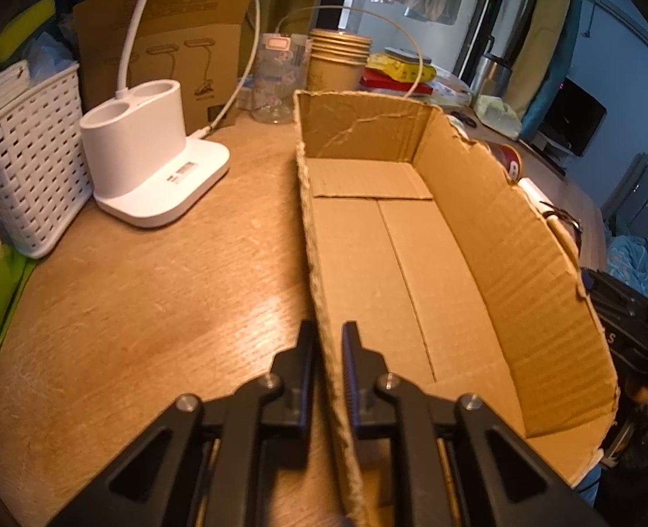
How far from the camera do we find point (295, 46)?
19.4cm

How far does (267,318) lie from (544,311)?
15.1cm

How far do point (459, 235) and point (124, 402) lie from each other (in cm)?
23.5

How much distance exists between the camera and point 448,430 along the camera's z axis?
0.06m

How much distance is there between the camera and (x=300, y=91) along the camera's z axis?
17.0 cm

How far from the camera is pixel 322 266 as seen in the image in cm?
15.8

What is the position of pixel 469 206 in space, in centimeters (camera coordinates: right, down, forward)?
(10.5, -4.1, 16.9)

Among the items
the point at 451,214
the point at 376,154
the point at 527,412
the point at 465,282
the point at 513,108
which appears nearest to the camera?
the point at 527,412

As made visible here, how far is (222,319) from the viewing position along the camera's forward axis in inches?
4.98

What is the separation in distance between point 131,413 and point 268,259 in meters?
0.12

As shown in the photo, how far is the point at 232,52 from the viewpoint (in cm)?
18.8

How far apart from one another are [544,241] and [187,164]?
24.7cm

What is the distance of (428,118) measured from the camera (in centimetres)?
19.9

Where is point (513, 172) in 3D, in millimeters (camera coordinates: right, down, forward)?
(210, -100, 229)

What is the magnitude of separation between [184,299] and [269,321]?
0.05m

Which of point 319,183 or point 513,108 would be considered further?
point 513,108

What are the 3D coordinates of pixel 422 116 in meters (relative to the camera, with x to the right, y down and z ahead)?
(0.087, -0.129, 0.198)

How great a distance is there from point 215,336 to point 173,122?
0.543ft

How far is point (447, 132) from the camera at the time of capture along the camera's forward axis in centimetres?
18.3

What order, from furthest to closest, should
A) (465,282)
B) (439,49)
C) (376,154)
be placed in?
1. (439,49)
2. (376,154)
3. (465,282)

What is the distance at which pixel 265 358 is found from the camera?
11.9 cm

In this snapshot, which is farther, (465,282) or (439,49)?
(439,49)

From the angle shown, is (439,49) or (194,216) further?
(439,49)
